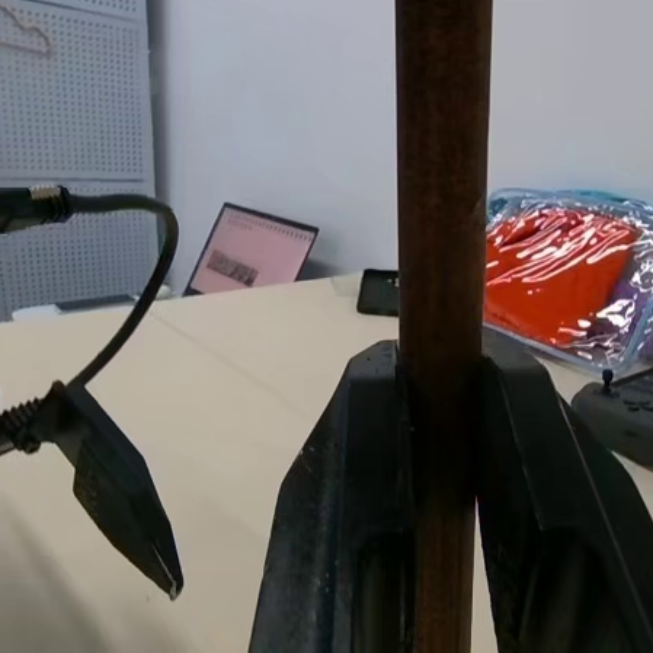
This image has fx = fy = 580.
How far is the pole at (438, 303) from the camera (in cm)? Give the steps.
Actual span ≈ 1.1 cm
Opposite edges: (400, 303), (482, 303)
Span in pixels = 482 - 400 = 82 px
Distance from the camera = focal length * actual span / span in pixels = 580 * 1.1 / 82 = 7.8 cm
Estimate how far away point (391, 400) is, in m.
0.074
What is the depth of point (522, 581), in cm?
6.3
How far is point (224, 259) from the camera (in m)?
1.169
